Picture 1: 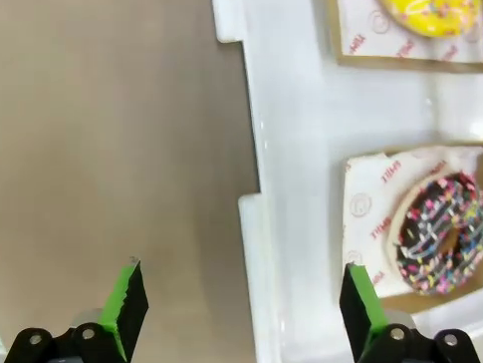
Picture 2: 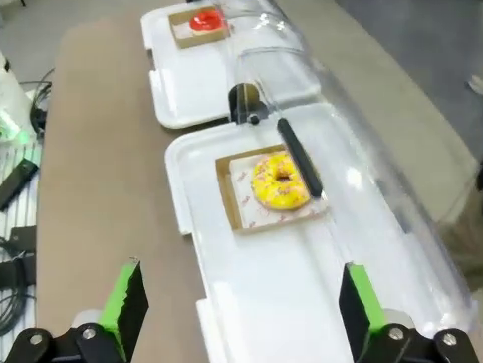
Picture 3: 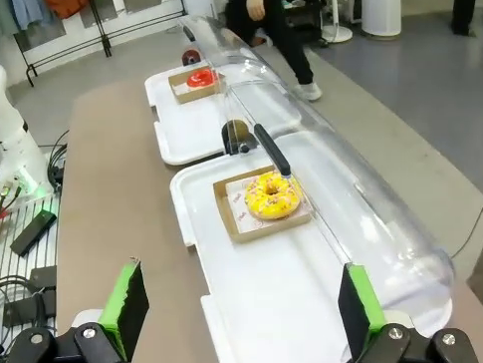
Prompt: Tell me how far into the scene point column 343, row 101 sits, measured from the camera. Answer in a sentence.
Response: Point column 343, row 101 appears at a camera distance of 2.428 metres.

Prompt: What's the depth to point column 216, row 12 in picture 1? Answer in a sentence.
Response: Seen from the camera, point column 216, row 12 in picture 1 lies at a depth of 0.203 metres.

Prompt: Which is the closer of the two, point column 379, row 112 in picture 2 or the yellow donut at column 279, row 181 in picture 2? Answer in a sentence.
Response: When point column 379, row 112 in picture 2 and the yellow donut at column 279, row 181 in picture 2 are compared by distance to the camera, the closer is the yellow donut at column 279, row 181 in picture 2.

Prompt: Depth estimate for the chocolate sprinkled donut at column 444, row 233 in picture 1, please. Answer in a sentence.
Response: The camera is separated from the chocolate sprinkled donut at column 444, row 233 in picture 1 by 0.235 metres.

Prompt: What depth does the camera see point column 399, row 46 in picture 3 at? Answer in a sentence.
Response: In camera coordinates, point column 399, row 46 in picture 3 has a depth of 2.995 metres.

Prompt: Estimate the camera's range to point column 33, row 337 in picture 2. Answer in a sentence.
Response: The depth of point column 33, row 337 in picture 2 is 0.086 metres.

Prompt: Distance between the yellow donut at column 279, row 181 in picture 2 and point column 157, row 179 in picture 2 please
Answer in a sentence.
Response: As the crow flies, the yellow donut at column 279, row 181 in picture 2 to point column 157, row 179 in picture 2 is 0.199 metres.

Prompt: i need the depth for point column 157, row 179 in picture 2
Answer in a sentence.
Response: From the lens, point column 157, row 179 in picture 2 is about 0.572 metres away.

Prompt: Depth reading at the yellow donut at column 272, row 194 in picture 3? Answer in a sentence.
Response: The distance from the camera to the yellow donut at column 272, row 194 in picture 3 is 0.610 metres.

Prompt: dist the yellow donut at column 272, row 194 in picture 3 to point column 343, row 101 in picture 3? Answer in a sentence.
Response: The estimated distance from point column 343, row 101 in picture 3 to the yellow donut at column 272, row 194 in picture 3 is 2.023 metres.

